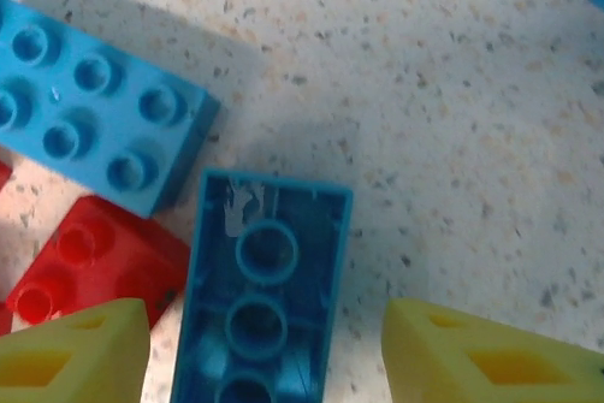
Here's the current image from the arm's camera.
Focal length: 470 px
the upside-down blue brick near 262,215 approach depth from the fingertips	0.7 inches.
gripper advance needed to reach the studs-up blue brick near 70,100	1.2 inches.
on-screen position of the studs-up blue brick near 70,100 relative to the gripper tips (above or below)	Above.
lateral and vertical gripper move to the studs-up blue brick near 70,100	1.7 inches left, then 1.4 inches up.
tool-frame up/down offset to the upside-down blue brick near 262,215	0.5 inches up.
